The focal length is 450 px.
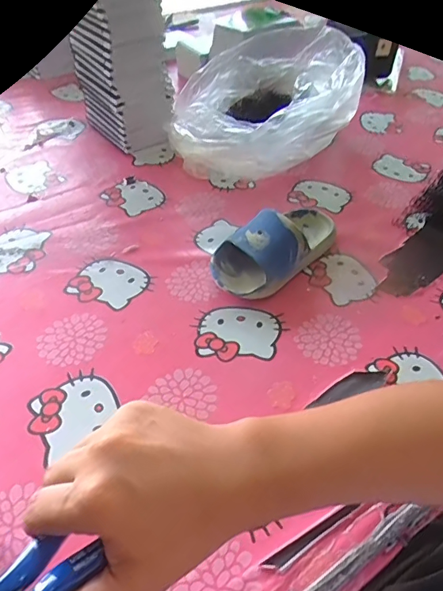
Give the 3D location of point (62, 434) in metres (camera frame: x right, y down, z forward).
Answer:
(-0.134, 0.117, 0.381)

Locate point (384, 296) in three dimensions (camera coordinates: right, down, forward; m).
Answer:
(0.179, 0.002, 0.496)

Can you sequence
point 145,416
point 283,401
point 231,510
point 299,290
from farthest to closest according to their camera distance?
point 299,290
point 283,401
point 145,416
point 231,510

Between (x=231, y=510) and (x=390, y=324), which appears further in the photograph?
(x=390, y=324)

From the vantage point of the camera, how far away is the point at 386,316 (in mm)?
476

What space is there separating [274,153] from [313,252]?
18.9 centimetres

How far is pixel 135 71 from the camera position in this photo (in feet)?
2.058

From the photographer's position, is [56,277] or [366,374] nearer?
[366,374]

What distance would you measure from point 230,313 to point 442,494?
264mm

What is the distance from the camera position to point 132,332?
45.8 cm

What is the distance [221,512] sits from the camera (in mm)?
210

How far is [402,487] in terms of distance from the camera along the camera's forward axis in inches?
10.00

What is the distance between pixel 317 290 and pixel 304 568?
0.922 ft

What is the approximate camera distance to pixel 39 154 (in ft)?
2.279

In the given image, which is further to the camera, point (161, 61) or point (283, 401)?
point (161, 61)

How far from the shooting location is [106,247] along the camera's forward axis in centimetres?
55.0

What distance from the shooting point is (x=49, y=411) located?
39.6 centimetres

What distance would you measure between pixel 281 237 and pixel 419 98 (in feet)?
2.044

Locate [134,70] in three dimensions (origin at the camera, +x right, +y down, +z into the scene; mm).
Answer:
(-120, -312, 626)

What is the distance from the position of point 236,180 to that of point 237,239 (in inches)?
7.23

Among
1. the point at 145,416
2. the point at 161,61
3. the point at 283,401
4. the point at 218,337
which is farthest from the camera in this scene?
the point at 161,61

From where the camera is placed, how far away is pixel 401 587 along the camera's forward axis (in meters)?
0.414

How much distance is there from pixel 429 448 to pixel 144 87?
0.602 meters
